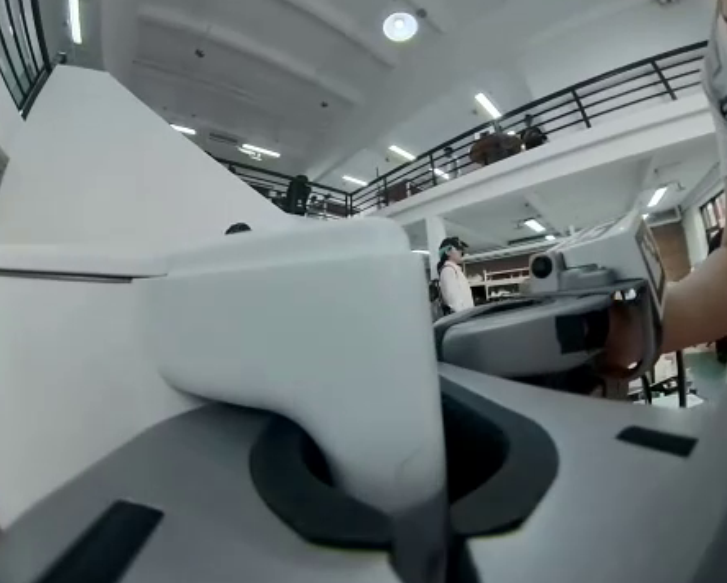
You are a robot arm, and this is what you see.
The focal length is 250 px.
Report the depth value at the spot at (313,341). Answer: 0.073 m
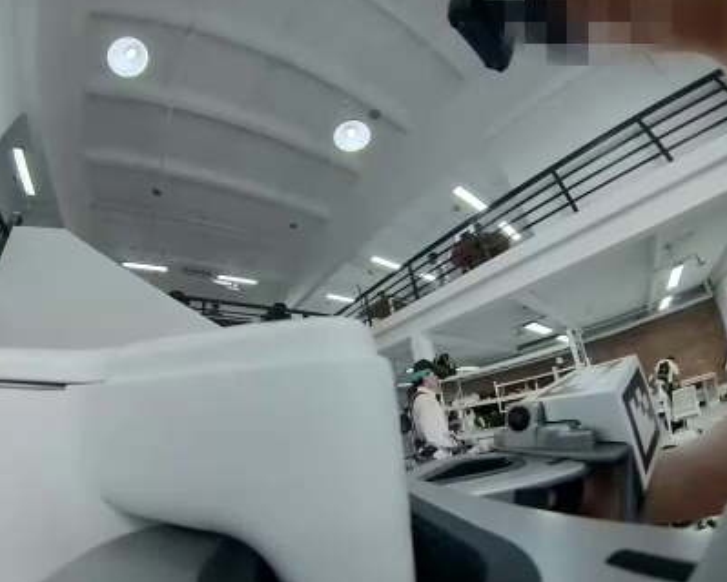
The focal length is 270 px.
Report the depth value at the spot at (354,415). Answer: 0.060 m
